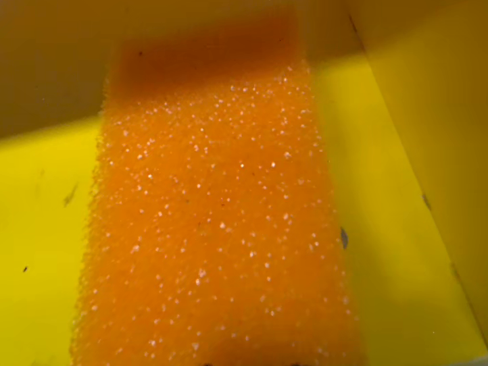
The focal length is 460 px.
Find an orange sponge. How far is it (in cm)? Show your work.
Pixel: (213, 219)
Opposite edges: (88, 222), (332, 190)
Size in pixels = sqrt((332 - 88)^2 + (222 - 190)^2) = 246 px
True size: about 7.9 cm
Distance from the camera = focal length * true size / size in pixels = 460 * 7.9 / 246 = 14.8 cm
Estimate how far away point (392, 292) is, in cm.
12.3
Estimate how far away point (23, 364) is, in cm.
13.0
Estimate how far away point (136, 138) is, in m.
0.163
